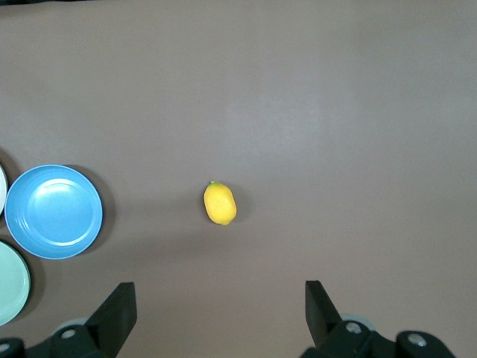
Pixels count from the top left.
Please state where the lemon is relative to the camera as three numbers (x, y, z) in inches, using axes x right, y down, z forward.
-1.5, 1.8, 22.3
